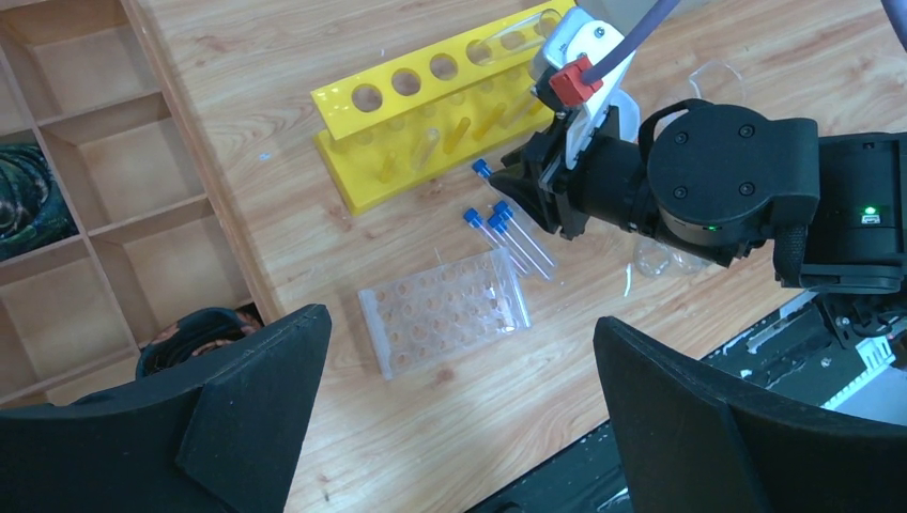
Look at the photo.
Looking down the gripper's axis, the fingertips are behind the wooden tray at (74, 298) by 11 cm.
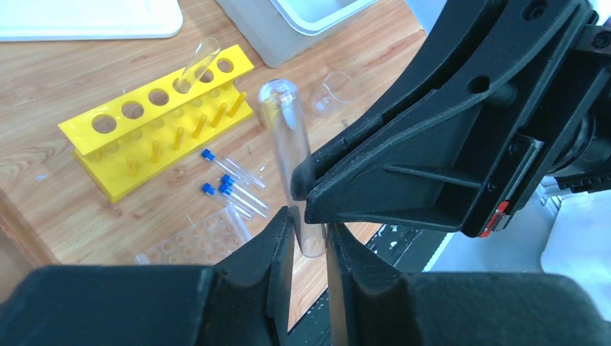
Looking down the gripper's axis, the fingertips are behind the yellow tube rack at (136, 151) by 20 cm.
